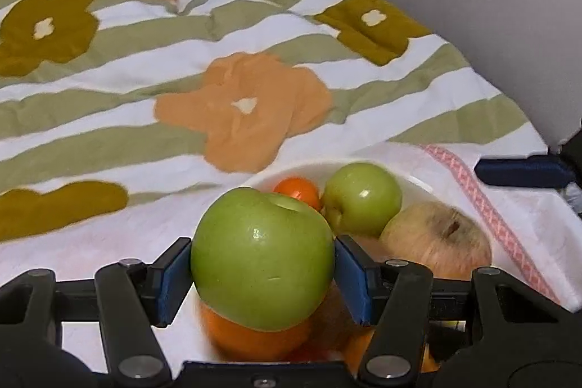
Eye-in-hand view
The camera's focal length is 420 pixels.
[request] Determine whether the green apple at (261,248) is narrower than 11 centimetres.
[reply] Yes
